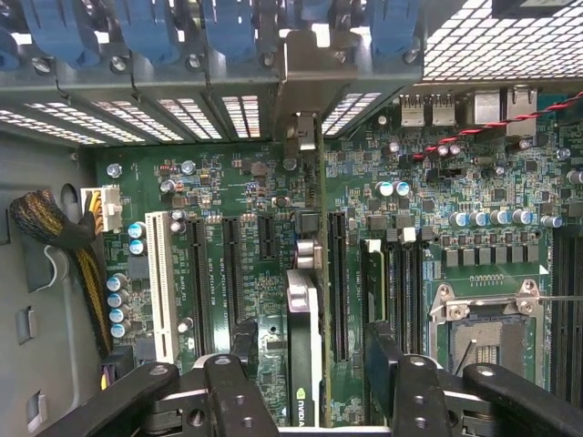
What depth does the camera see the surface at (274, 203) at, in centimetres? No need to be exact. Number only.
21
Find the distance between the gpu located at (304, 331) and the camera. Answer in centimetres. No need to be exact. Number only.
14
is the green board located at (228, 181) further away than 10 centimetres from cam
Yes.
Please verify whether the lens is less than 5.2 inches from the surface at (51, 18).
Yes.
